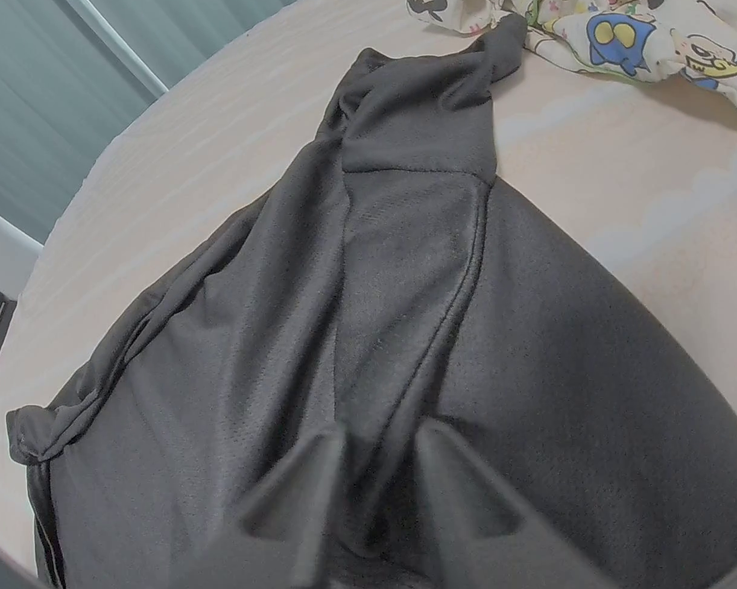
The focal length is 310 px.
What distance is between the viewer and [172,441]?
0.14 m

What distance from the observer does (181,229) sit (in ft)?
0.77

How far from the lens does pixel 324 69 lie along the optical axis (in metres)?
0.27

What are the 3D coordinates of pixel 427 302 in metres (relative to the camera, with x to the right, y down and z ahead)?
(0.019, 0.003, 0.099)

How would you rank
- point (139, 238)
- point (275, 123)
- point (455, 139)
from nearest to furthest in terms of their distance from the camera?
point (455, 139), point (275, 123), point (139, 238)

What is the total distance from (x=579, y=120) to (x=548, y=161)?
3.3 centimetres

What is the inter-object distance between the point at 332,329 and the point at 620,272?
0.354ft

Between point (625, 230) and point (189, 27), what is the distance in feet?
5.14

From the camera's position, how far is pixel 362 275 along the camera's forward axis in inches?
4.42

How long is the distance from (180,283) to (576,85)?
260 millimetres

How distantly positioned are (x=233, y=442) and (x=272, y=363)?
0.03 metres

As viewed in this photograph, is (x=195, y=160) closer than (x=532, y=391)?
No

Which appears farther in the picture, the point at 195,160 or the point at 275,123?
the point at 195,160

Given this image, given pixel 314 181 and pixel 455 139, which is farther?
pixel 314 181

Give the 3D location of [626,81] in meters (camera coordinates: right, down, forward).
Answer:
(0.138, -0.109, 0.111)

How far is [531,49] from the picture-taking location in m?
0.15

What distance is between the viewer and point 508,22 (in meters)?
0.14

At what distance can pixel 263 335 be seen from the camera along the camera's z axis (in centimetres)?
12.7

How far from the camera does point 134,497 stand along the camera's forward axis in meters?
0.13

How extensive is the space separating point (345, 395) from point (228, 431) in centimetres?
4.7

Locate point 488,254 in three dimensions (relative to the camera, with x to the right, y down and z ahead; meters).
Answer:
(0.043, -0.014, 0.107)

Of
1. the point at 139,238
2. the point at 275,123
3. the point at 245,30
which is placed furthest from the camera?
the point at 245,30

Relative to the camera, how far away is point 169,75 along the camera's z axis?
3.415ft
